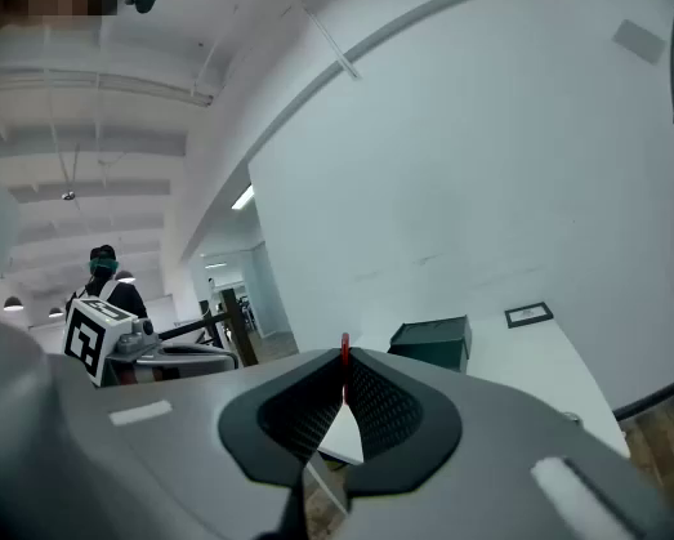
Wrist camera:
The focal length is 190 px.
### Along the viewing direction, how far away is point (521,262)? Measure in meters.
The camera is 0.494 m from point (521,262).

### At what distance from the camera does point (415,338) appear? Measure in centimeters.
Its depth is about 57.4 cm.

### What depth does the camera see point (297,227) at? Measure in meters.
Looks like 1.091 m.

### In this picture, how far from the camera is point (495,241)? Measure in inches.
I'd estimate 21.2 in.

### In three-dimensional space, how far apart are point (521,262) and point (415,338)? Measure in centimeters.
They're about 44.4 cm apart.

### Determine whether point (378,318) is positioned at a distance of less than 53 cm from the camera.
no

